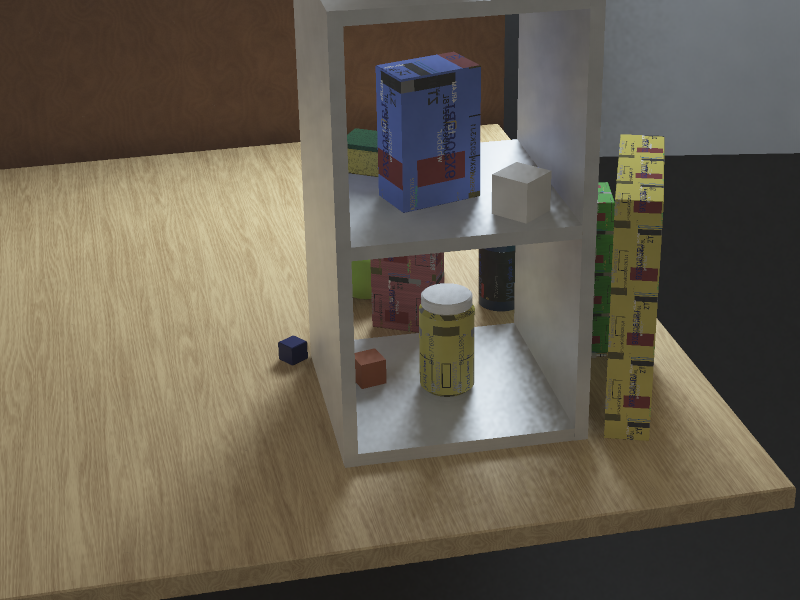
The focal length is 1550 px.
Q: closer one? point (590, 70) / the cube at (370, 368)
A: point (590, 70)
Q: Depth of the box at (634, 286) from the viewer in m? Round it. Leave out the unit.
A: 1.8
Q: Which one is more in the foreground, point (476, 299) or point (630, 164)?
A: point (630, 164)
Q: Between point (617, 55) and point (439, 288), which is nearer the lens?
A: point (439, 288)
Q: Can you tell how far point (24, 377) is from the camera in m? Round it. Leave out the unit.
A: 2.0
